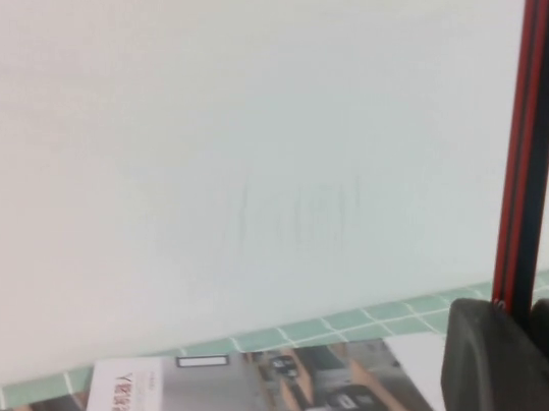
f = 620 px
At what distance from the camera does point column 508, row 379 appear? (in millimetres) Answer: 86 millimetres
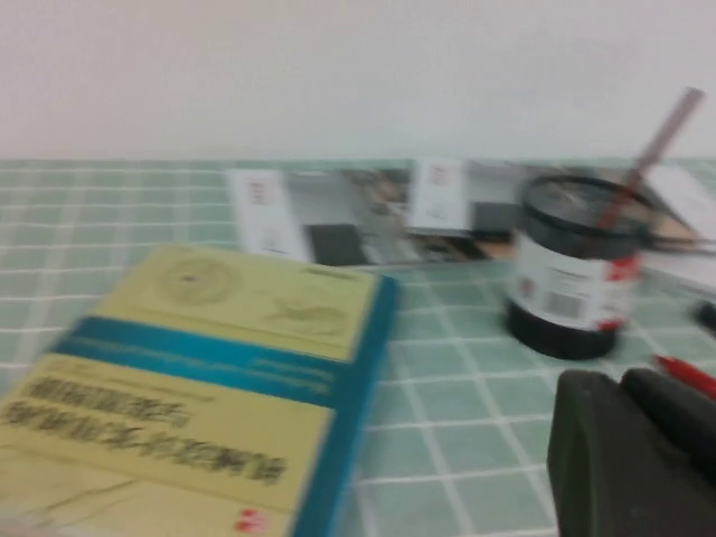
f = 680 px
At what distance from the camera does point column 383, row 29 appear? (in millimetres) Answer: 695 millimetres
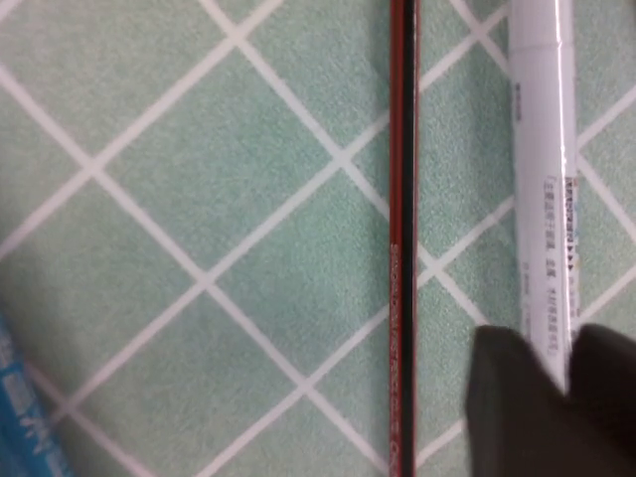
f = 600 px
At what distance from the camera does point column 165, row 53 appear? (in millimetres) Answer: 147 millimetres
